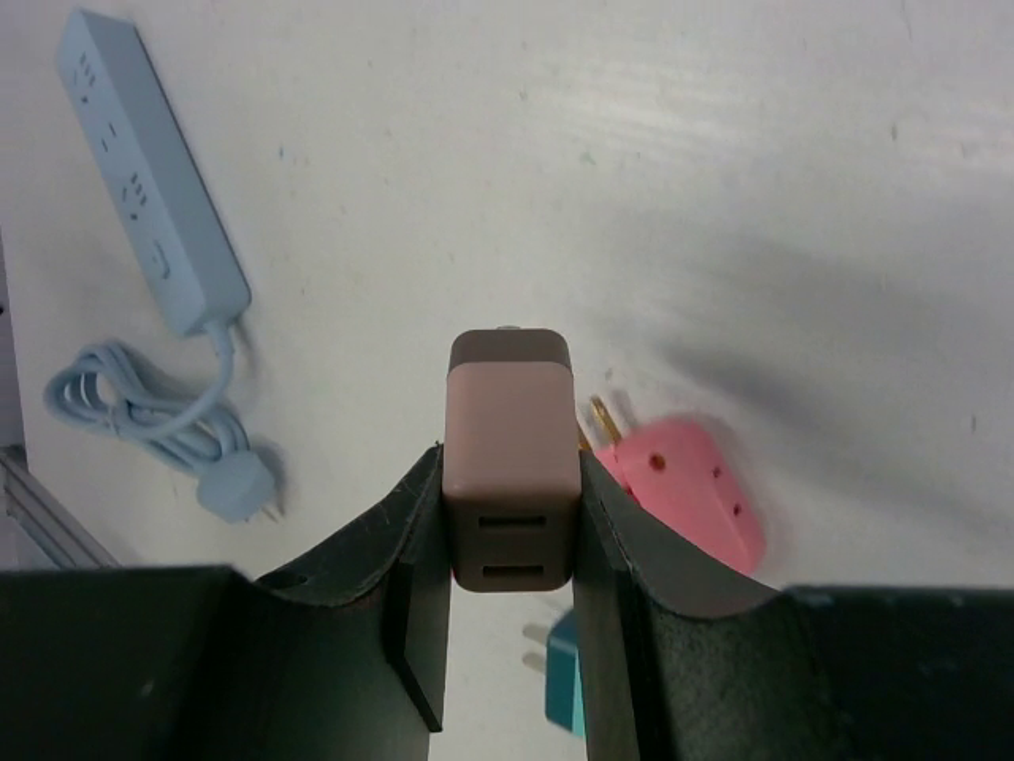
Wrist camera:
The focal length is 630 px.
> Thinking about the brown adapter, would the pink plug need to go farther away from the camera or closer to the camera to end up in the same spot?
closer
> In terms of width, is the brown adapter smaller than 4 cm?
yes
> Direction check: does moving the pink plug to the brown adapter mean going left or right in the image?
left
